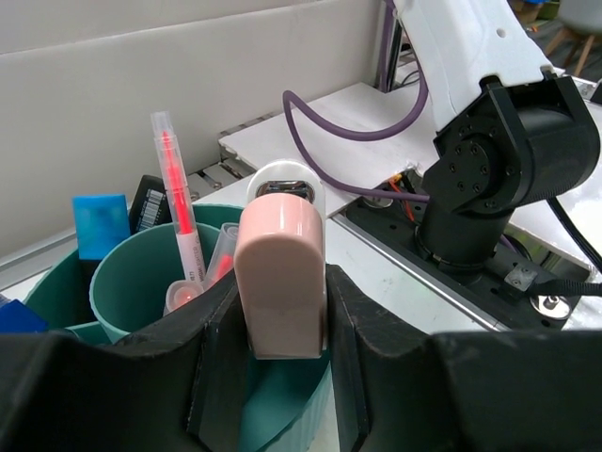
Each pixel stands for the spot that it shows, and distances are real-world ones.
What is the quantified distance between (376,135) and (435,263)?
11.8 cm

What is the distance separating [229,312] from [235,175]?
1.152 feet

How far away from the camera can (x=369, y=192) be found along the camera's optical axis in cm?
36.5

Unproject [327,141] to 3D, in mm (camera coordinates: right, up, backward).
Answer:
(30, 110, -453)

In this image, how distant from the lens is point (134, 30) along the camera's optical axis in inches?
13.07

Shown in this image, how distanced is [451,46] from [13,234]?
400mm

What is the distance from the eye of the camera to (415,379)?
4.1 centimetres

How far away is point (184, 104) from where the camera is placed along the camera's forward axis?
1.306ft

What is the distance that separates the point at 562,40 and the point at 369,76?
120.21 inches

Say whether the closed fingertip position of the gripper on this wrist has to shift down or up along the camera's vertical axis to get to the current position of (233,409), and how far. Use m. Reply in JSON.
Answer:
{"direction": "down", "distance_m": 0.034}

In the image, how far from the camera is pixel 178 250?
0.177 metres

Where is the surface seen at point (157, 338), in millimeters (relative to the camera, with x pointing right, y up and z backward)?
(-30, -22, -74)

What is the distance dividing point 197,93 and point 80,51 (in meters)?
0.119

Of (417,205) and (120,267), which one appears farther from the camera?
(417,205)

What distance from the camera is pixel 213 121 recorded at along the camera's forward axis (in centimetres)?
43.6

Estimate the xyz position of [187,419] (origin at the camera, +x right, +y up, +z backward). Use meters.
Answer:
(-0.021, -0.034, -0.067)

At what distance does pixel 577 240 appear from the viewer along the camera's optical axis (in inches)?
11.01

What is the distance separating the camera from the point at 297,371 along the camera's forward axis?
0.207 m

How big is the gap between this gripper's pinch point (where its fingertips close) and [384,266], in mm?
182

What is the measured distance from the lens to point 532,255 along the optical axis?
0.340 m

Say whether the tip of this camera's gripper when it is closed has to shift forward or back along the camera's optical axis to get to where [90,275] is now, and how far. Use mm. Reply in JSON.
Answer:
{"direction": "forward", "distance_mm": 37}

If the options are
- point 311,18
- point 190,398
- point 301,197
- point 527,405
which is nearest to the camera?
point 527,405

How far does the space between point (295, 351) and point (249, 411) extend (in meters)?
0.093

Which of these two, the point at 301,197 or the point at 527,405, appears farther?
the point at 301,197

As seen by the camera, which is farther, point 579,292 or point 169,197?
point 579,292

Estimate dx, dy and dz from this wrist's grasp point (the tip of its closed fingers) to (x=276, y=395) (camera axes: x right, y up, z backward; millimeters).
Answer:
(-9, -73, -50)

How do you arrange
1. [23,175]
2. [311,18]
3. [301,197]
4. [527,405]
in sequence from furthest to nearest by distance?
[311,18] → [23,175] → [301,197] → [527,405]
